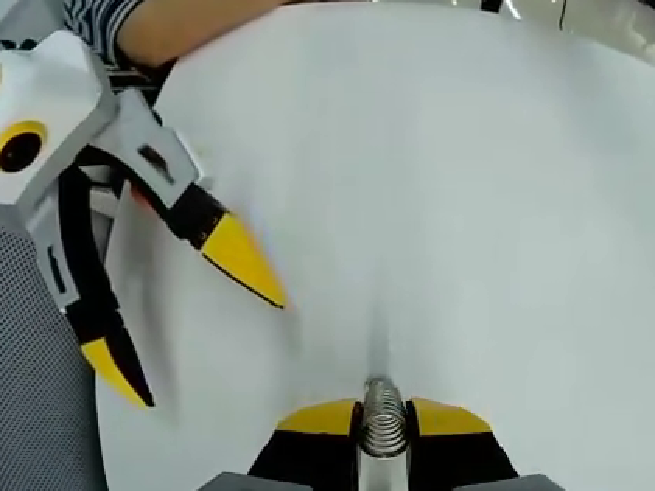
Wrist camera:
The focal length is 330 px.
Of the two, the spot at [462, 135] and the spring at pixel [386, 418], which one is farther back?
Between the spot at [462, 135] and the spring at pixel [386, 418], the one lying at greater depth is the spot at [462, 135].
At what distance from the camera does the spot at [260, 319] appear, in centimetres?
Seen from the camera, the spot at [260, 319] lies at a depth of 19.8 centimetres.
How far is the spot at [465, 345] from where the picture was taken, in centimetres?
The distance from the camera to the spot at [465, 345] is 17.8 centimetres.
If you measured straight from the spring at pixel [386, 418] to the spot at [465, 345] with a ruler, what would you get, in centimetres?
The distance of the spring at pixel [386, 418] from the spot at [465, 345] is about 10.1 centimetres.
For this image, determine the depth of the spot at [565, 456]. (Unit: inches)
The estimated depth of the spot at [565, 456] from the camera is 5.6 inches.
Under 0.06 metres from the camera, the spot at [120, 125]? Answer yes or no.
no
